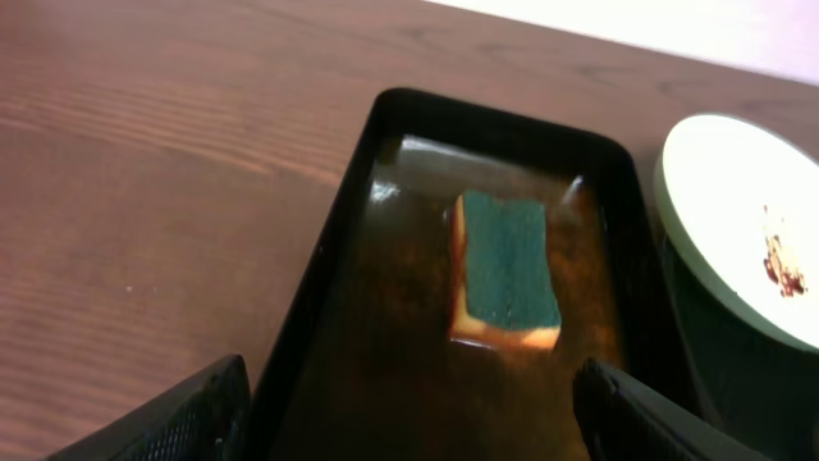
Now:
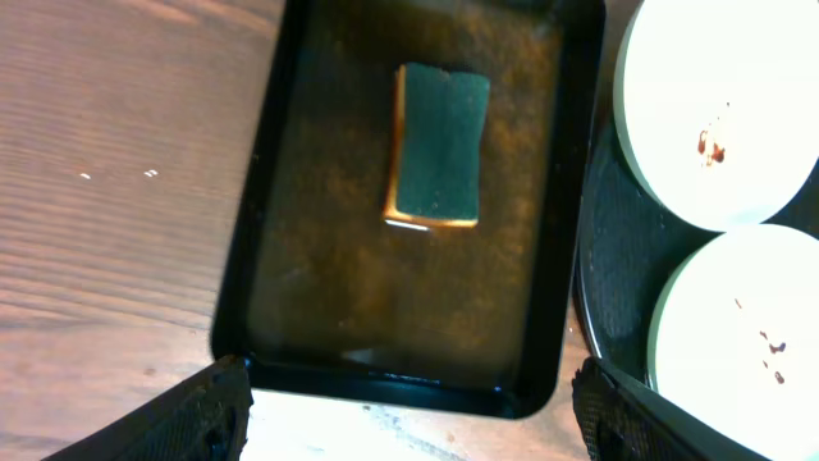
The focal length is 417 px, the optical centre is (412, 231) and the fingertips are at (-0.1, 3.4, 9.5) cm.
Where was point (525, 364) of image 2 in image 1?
out of view
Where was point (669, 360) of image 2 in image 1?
out of view
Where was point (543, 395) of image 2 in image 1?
out of view
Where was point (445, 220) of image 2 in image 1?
[523, 331]
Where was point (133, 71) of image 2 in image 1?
[209, 205]
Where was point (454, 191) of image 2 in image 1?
[529, 298]
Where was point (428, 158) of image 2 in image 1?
[495, 268]
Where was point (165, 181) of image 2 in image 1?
[212, 295]
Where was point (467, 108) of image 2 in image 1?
[527, 225]
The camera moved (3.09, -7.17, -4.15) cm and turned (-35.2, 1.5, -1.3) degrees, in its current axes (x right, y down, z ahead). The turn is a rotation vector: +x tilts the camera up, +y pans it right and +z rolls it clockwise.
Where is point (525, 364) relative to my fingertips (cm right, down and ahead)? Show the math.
In image 1: out of view, so can't triangulate
Depth ≈ 26.0 cm
Right of the camera = (x − centre x) × depth ÷ focal length = (525 − 412) × 26.0 ÷ 417 = 7.0 cm
Down from the camera = (y − centre y) × depth ÷ focal length = (364 − 231) × 26.0 ÷ 417 = 8.3 cm
Offset = (right, down, depth) − fingertips = (7.0, 8.3, 26.0) − (-0.1, 3.4, 9.5) = (7.1, 4.9, 16.5) cm
Would closing now pinch that exact spot? no
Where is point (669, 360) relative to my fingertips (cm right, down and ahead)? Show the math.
In image 1: out of view, so can't triangulate
Depth ≈ 27.3 cm
Right of the camera ≈ 17.0 cm
Down from the camera ≈ 8.6 cm
Offset = (right, down, depth) − fingertips = (17.0, 8.6, 27.3) − (-0.1, 3.4, 9.5) = (17.1, 5.2, 17.8) cm
Would closing now pinch that exact spot? no
